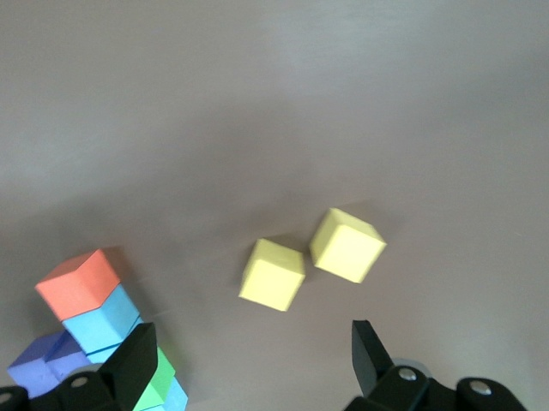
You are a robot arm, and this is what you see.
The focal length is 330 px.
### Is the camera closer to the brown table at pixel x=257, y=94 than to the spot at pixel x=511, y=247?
Yes.

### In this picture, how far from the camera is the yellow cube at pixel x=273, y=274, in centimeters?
~41.5 cm.

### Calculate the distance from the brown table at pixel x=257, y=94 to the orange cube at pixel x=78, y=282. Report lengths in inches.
~13.0 in.

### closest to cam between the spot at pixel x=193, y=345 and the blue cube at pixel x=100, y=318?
The blue cube at pixel x=100, y=318.

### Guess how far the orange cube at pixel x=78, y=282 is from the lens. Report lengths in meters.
~0.425 m.

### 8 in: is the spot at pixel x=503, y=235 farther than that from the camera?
Yes.

